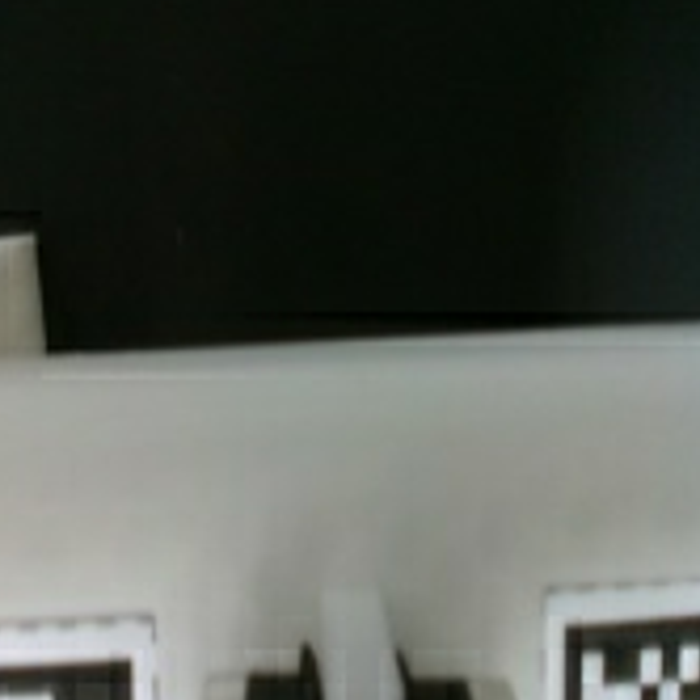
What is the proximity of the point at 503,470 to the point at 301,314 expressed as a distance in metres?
0.066

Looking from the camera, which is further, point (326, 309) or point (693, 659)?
point (326, 309)

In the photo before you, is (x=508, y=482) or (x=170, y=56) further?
(x=170, y=56)

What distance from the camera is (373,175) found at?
136 millimetres

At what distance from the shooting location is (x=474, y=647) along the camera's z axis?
0.082 meters

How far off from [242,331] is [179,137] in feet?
0.084

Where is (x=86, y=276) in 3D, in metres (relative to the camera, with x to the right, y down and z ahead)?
(-0.055, -0.009, 0.137)

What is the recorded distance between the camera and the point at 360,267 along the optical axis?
0.453 feet

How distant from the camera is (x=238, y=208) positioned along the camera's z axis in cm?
13.6

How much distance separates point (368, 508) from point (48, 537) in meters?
0.038

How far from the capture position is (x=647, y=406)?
0.082m

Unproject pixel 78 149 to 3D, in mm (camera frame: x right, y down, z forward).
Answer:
(-55, -23, 134)

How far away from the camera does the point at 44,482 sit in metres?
0.076

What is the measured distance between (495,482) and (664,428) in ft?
0.068

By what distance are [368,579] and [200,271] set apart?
0.233 feet

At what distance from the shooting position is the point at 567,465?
0.082m

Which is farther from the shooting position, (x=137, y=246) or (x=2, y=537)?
(x=137, y=246)

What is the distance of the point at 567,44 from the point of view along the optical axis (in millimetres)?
134

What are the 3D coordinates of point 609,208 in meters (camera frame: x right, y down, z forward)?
(0.052, -0.016, 0.138)

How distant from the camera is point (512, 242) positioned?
0.454 feet

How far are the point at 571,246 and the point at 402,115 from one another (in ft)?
0.124
